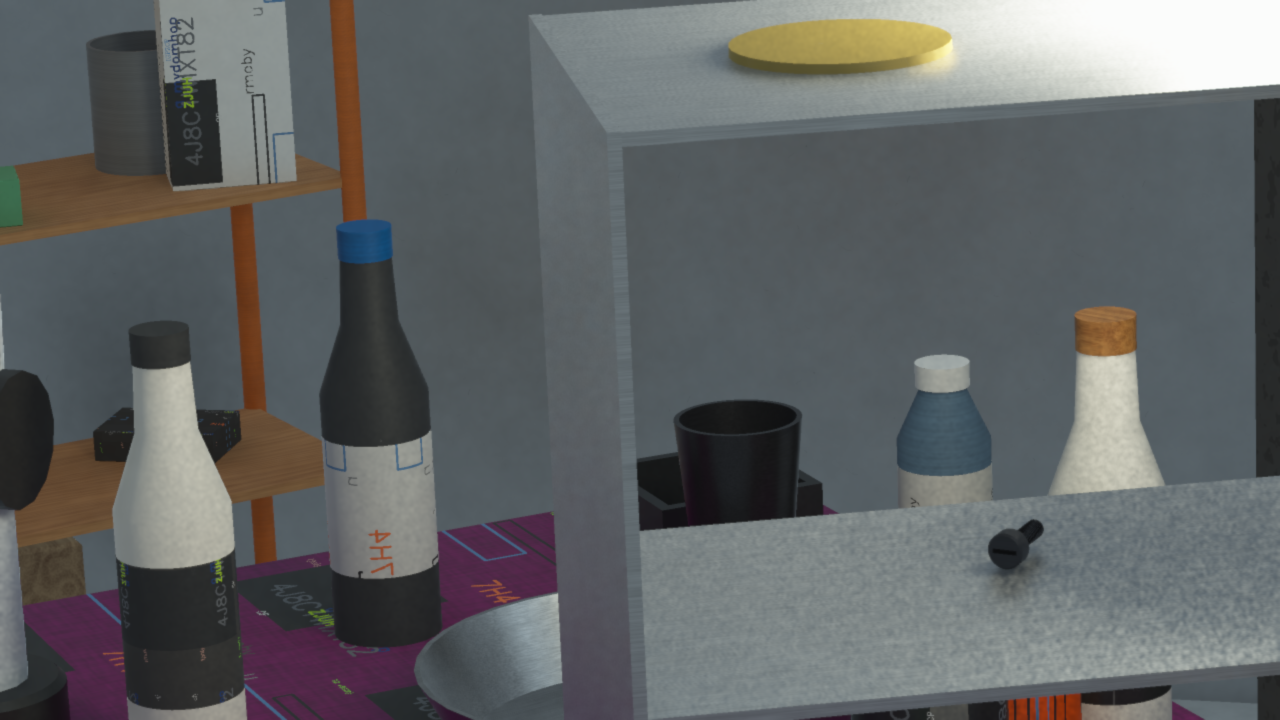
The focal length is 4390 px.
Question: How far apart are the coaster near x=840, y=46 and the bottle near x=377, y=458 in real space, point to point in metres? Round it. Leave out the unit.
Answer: 0.8

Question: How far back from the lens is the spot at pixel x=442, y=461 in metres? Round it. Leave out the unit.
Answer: 5.1

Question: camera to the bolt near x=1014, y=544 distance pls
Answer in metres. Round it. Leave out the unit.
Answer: 1.8

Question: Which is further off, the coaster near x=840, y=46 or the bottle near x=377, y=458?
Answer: bottle

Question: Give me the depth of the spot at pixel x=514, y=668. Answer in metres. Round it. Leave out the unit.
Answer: 2.3

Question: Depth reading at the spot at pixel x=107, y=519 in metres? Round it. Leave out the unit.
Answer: 3.3

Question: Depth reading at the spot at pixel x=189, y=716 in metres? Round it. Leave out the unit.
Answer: 2.2

